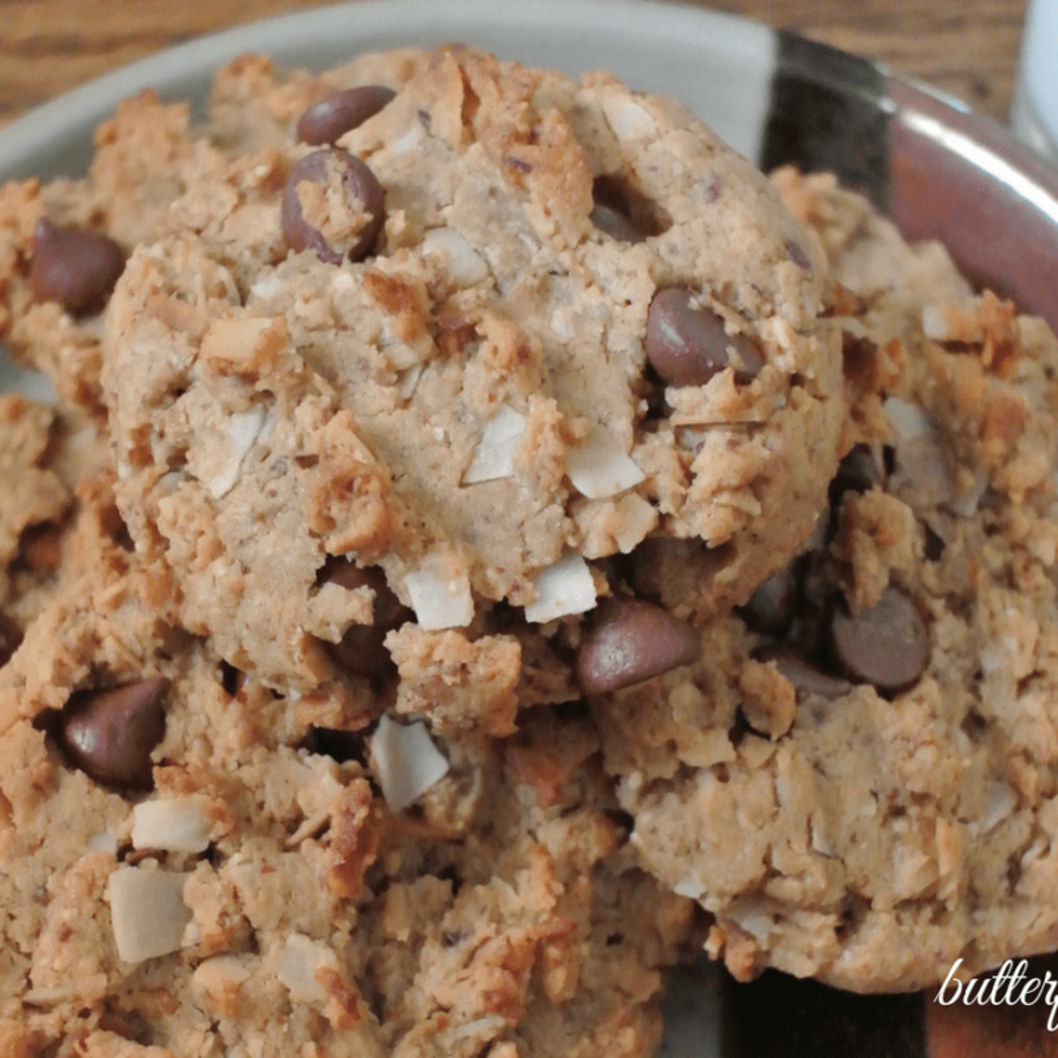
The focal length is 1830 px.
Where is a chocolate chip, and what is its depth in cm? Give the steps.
Position in the image: (632, 645)
Opposite edges: (576, 661), (691, 628)
Apparent size = √((691 − 576)² + (661 − 628)²) = 120 px
Actual size ≈ 1.0 cm
Distance = focal length × actual size / apparent size = 1830 × 1.0 / 120 = 15.2 cm
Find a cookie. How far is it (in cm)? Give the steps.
Position in the image: (469, 372)
Opposite edges: (116, 454), (822, 284)
Apparent size = √((822 − 116)² + (454 − 284)²) = 726 px
Actual size ≈ 6.4 cm
Distance = focal length × actual size / apparent size = 1830 × 6.4 / 726 = 16.1 cm
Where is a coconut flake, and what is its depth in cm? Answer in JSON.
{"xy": [406, 761], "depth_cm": 17.0}
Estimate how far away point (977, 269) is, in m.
0.210
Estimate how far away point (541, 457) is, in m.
0.156
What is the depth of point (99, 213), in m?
0.202
